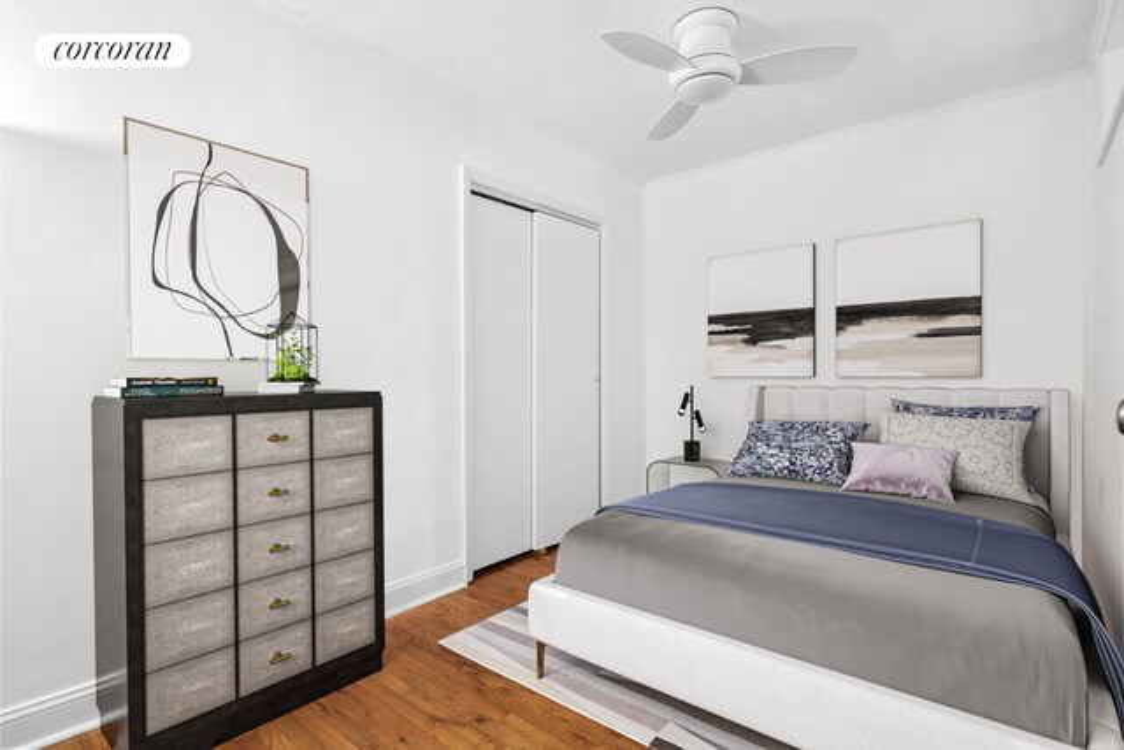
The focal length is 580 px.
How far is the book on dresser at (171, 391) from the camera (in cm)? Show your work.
Endpoints: (103, 393), (223, 390)
True size ≈ 37.1 cm
Size in pixels = √((223 − 103)² + (393 − 390)²) = 120 px
Distance = focal length × true size / size in pixels = 580 × 37.1 / 120 = 179.3 cm
